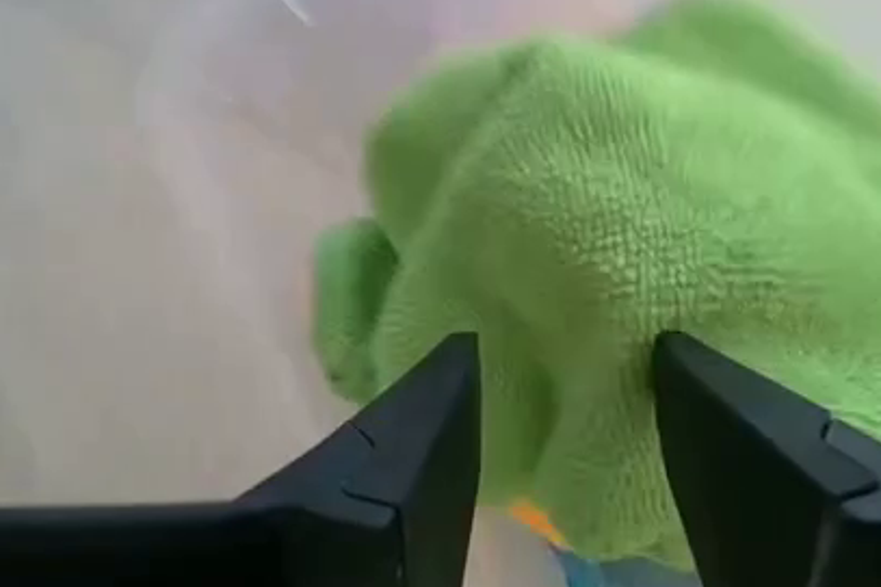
(1) lateral offset of the lime green towel @ (669,198) from the gripper fingers? Answer in mm. Tell me briefly.
Solution: Just about 14 mm to the right.
(2) I need the approach-axis distance from the fingertips to the lime green towel @ (669,198). Answer in mm. Tell me briefly.
Solution: Estimated 8 mm.
(3) What is the vertical displacement of the lime green towel @ (669,198) from the gripper axis in the end effector's frame? Answer in mm. Tell me briefly.
Solution: The lime green towel @ (669,198) is 24 mm up.
